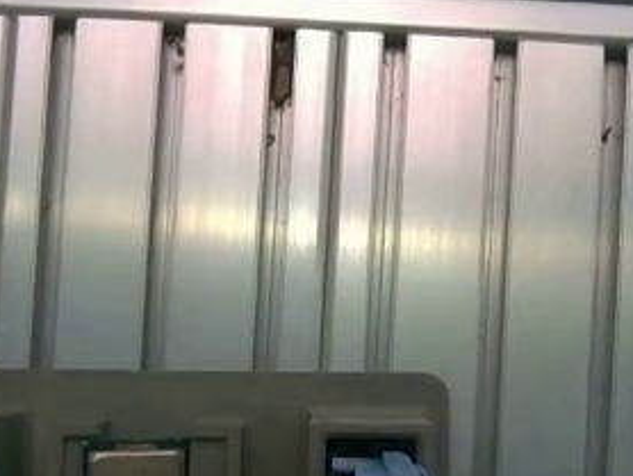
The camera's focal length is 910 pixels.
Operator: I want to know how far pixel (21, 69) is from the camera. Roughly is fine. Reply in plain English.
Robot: About 34 centimeters from the camera.
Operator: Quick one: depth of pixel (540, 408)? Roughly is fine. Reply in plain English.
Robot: Close to 31 centimeters.
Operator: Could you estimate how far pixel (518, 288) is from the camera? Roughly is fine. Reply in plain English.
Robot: 32 centimeters, roughly.
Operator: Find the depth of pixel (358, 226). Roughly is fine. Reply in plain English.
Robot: 33 centimeters from the camera.
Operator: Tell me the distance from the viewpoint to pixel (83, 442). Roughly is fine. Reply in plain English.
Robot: Roughly 30 centimeters from the viewpoint.
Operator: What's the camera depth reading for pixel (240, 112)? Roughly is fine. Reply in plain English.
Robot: Around 33 centimeters.
